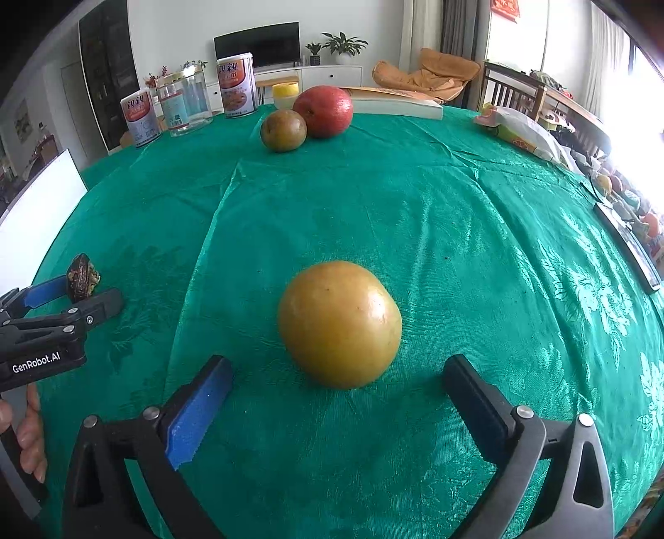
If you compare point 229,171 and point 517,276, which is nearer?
point 517,276

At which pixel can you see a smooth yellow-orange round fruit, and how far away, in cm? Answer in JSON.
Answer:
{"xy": [340, 324], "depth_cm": 7.7}

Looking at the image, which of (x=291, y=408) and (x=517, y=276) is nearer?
(x=291, y=408)

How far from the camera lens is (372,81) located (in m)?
1.948

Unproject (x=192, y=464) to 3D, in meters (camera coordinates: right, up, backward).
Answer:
(-0.064, -0.080, -0.079)

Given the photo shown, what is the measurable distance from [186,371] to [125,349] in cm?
5.2

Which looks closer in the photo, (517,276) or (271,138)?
(517,276)

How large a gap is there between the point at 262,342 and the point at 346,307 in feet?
0.190

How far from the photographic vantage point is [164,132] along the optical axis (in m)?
0.362

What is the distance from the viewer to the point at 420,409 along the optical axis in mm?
96

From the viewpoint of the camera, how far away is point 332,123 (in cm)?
22.8

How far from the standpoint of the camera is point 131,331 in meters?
0.117

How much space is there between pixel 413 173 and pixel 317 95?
0.133 meters

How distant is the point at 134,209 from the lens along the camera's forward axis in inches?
7.70

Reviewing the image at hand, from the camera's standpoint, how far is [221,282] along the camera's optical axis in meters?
0.138

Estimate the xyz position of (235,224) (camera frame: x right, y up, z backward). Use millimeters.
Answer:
(-71, 44, -168)

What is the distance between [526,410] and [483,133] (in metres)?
0.419

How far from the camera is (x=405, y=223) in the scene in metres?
0.165
